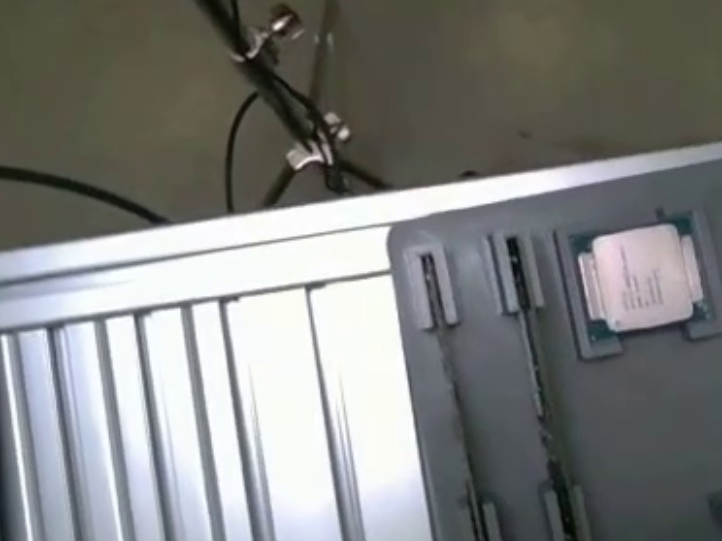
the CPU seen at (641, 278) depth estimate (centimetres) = 31.4
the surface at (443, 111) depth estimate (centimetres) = 119.9
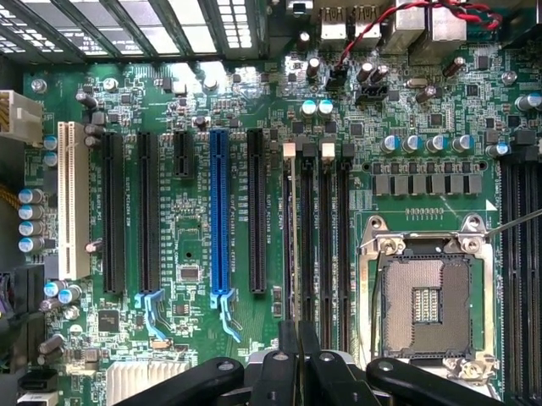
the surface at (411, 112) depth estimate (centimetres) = 19.0
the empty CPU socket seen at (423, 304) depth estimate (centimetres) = 18.8
